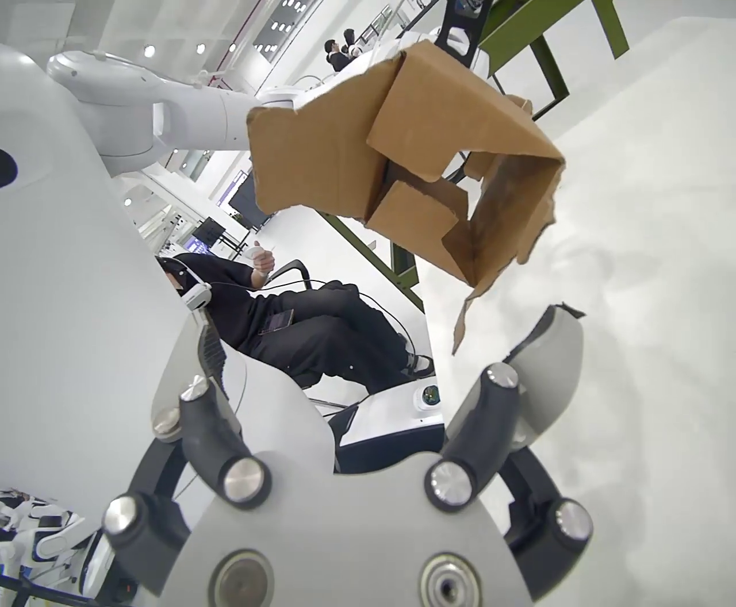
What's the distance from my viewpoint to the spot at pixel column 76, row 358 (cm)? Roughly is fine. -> 19 cm
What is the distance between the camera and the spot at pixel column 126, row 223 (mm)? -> 256 mm
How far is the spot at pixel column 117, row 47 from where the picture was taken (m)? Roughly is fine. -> 3.71 m
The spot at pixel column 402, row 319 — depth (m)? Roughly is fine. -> 1.42 m
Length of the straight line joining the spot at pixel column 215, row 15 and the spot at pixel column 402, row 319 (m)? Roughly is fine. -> 6.76 m
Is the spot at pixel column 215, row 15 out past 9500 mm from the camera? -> no
